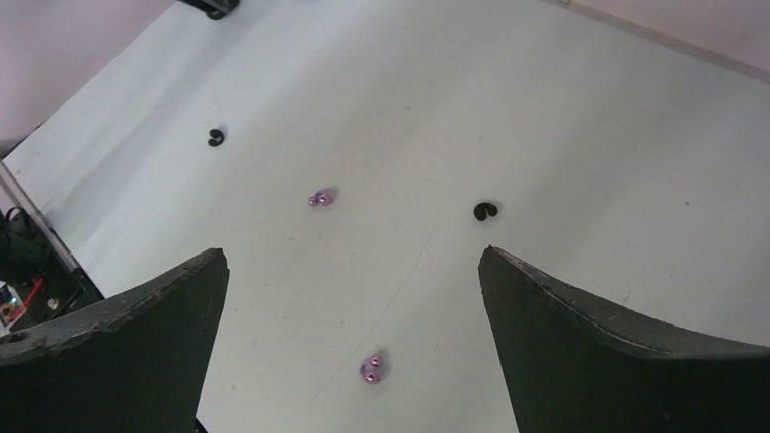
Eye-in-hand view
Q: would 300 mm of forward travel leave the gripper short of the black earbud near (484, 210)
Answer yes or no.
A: no
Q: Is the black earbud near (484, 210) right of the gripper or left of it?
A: right
